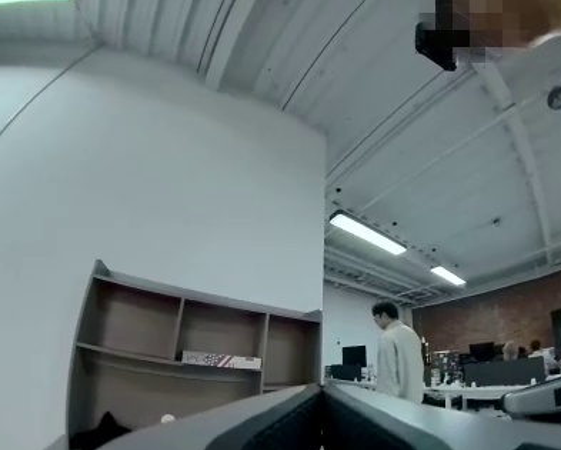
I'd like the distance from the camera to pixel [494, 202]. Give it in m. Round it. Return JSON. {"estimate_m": 2.0}
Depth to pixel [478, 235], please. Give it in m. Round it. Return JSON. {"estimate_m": 2.6}
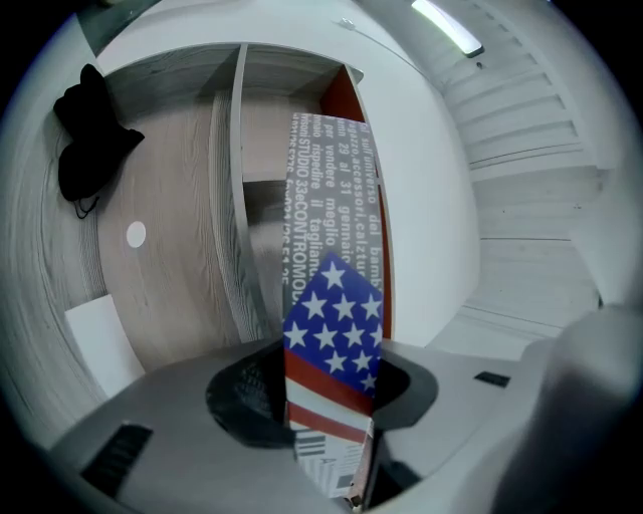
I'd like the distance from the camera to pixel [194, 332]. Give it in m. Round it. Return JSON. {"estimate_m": 0.2}
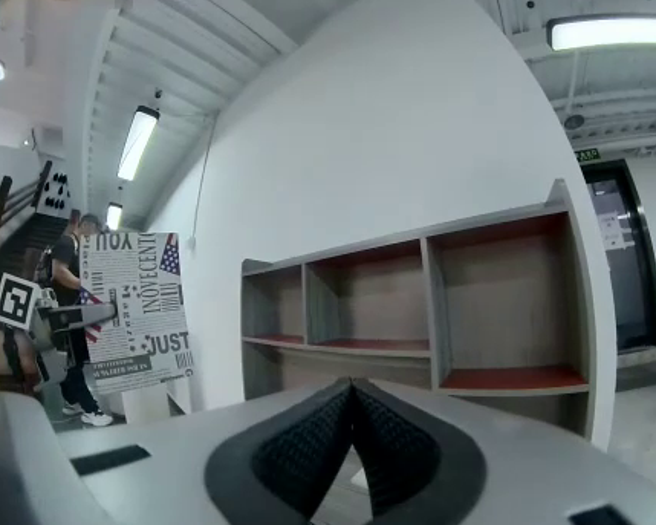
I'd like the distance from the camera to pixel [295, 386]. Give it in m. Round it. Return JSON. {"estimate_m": 0.7}
